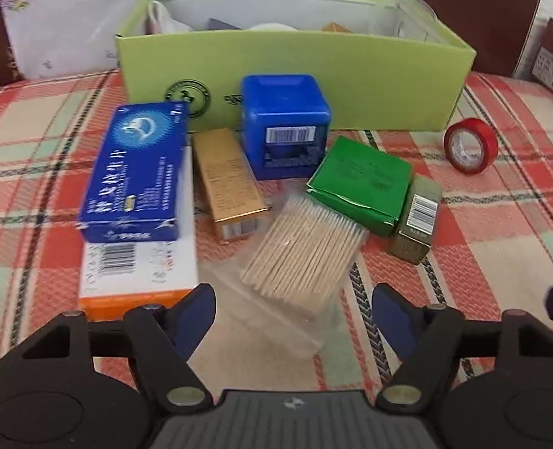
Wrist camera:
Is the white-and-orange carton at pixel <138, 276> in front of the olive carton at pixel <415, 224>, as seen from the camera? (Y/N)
Y.
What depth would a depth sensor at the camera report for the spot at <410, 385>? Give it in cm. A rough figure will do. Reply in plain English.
The range from the camera to the spot at <410, 385> is 6 centimeters.
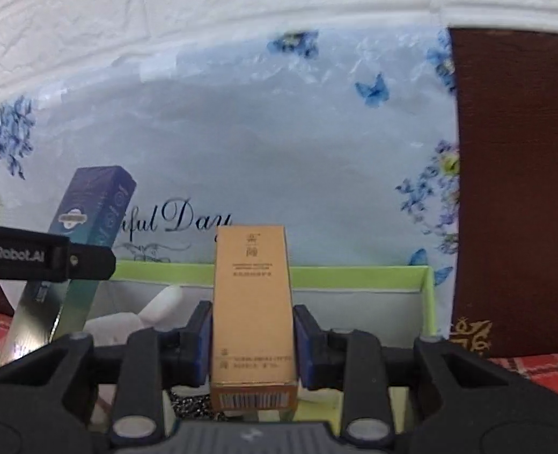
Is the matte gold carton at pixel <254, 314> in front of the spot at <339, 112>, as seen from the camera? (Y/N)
Y.
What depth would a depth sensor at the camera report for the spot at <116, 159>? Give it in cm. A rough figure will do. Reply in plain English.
The range from the camera to the spot at <116, 159> is 28 centimeters.
